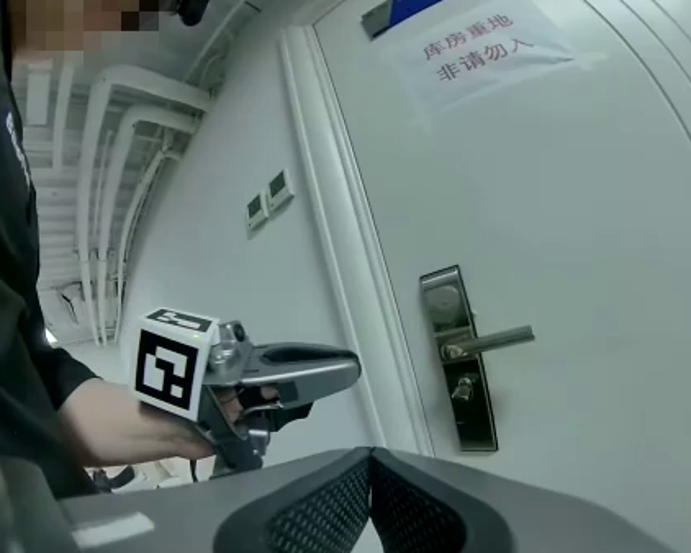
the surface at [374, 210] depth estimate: 19.4 in
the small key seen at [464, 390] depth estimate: 14.0 in
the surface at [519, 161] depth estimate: 13.0 in
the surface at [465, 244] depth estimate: 15.0 in
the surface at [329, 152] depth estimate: 21.7 in
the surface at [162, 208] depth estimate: 57.0 in
